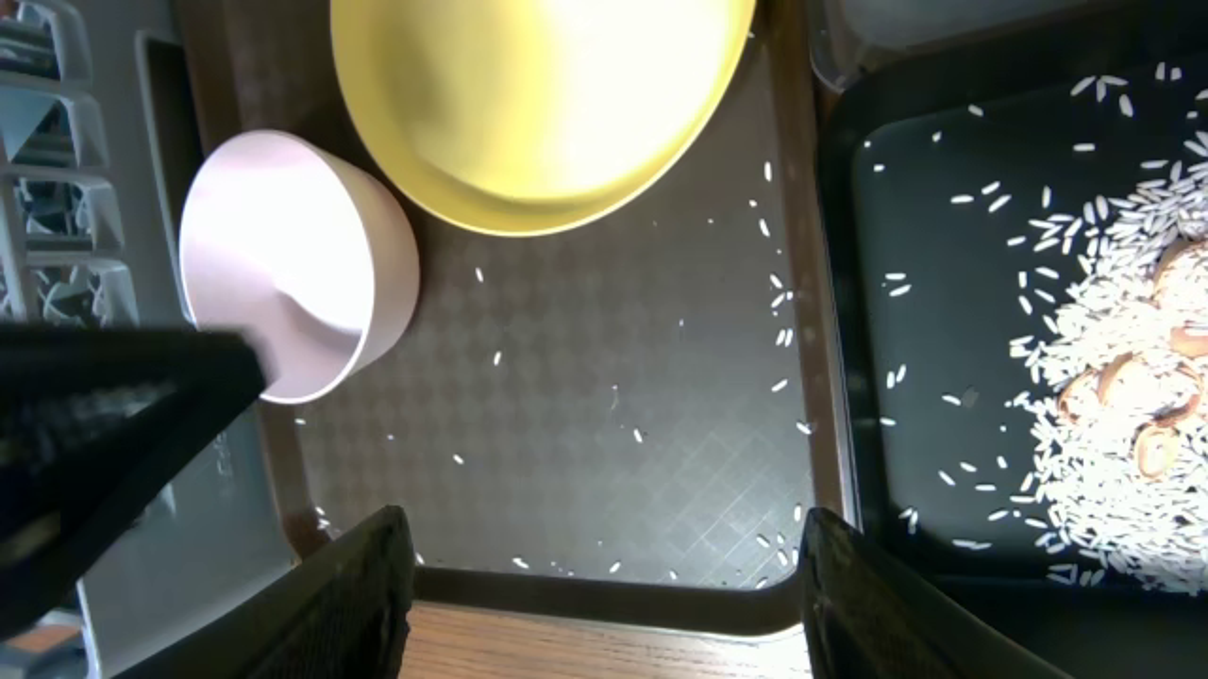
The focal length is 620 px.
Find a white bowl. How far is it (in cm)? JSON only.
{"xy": [299, 257], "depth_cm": 31.5}
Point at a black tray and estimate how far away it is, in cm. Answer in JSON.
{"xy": [940, 329], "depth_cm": 21.2}
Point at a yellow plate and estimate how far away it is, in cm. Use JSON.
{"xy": [535, 102], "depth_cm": 25.6}
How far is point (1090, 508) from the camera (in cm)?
20.2
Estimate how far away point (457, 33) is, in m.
0.264
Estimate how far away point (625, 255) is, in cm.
25.1
